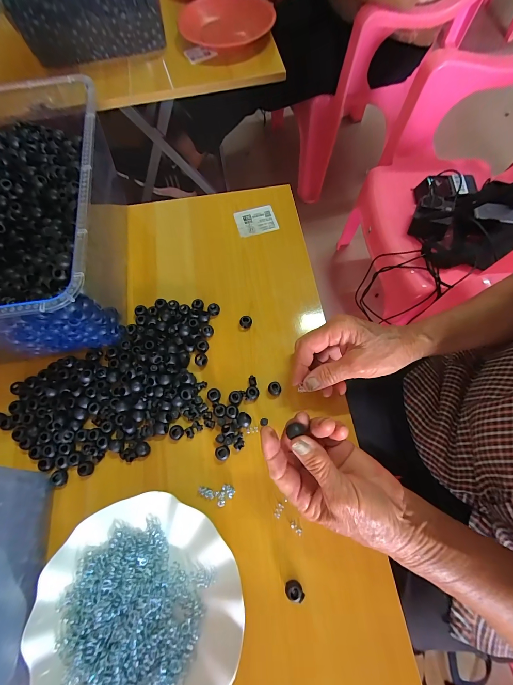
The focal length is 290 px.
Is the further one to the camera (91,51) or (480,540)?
(91,51)

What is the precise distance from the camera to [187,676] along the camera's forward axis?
0.248m

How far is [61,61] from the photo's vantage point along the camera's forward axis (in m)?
0.574

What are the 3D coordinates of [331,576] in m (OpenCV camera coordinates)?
(0.074, 0.231, 0.291)

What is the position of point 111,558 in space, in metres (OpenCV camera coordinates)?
(-0.138, 0.205, 0.279)

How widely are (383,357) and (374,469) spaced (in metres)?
0.106

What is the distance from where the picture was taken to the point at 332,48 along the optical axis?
2.627ft

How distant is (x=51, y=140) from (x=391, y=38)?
848mm

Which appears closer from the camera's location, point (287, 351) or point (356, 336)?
point (356, 336)

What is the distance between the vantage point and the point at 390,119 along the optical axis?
941mm

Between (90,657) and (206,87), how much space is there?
826mm

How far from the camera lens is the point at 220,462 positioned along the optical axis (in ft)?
1.054

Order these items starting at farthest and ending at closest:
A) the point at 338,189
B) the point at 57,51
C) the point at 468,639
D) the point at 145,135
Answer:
the point at 338,189 → the point at 145,135 → the point at 57,51 → the point at 468,639

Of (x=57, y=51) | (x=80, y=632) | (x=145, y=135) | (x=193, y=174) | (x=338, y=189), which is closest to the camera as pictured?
(x=80, y=632)

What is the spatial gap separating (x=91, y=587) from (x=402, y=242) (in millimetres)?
747

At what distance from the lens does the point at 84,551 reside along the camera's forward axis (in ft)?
0.917

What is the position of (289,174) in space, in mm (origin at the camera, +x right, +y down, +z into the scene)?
(147, -740, 1299)

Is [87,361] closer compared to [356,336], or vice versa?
[356,336]

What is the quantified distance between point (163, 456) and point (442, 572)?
0.905ft

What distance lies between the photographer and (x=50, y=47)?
55.2 centimetres

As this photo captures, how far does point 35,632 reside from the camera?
0.255 m

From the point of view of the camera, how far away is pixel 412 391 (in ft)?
1.292

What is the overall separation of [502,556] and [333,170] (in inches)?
44.27
